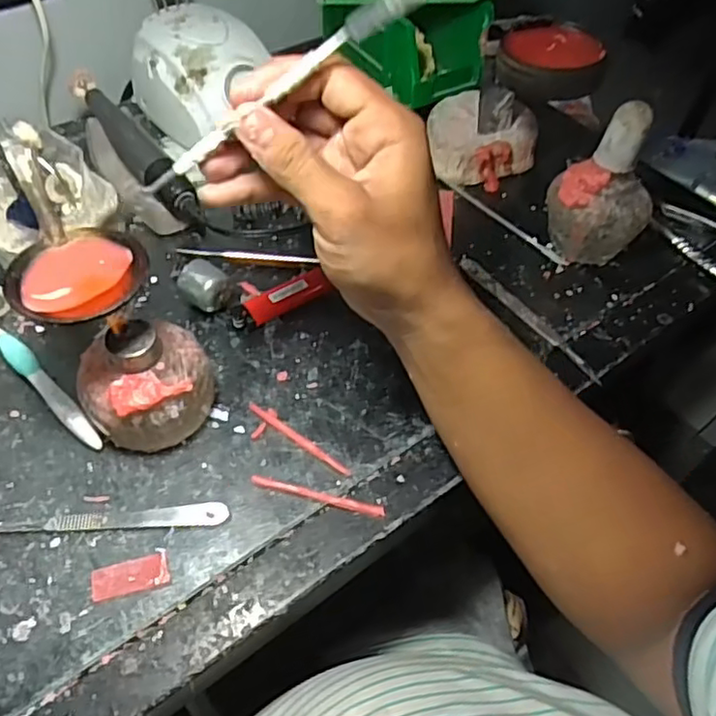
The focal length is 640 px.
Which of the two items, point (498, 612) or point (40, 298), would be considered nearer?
point (40, 298)

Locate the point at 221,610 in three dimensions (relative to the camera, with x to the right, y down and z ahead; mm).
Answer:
(-73, 134, 340)

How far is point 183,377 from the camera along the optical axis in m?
0.369

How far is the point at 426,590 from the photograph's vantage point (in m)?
0.495

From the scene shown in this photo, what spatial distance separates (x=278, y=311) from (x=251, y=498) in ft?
0.458

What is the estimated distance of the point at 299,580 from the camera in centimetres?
35.1

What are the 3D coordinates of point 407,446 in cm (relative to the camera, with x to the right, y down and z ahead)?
(3.1, 5.6, 40.3)

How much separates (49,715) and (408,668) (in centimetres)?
19.1

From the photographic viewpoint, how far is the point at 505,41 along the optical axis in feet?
1.457

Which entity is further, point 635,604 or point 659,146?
point 659,146

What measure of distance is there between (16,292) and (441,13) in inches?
19.67

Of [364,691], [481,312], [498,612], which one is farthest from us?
[498,612]

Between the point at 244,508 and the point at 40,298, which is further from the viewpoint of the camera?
the point at 244,508

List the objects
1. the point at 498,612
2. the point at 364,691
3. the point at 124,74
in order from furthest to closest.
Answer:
the point at 124,74, the point at 498,612, the point at 364,691

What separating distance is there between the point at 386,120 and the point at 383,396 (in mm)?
185

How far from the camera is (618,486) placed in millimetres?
324

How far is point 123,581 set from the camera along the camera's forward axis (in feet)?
1.120

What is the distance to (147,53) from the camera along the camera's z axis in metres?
0.548

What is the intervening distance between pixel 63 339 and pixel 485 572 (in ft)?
1.226

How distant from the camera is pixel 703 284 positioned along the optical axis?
499 millimetres

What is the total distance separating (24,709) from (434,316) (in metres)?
0.273

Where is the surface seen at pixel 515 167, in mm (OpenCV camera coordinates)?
(136, -165, 555)

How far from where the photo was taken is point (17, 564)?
1.136ft
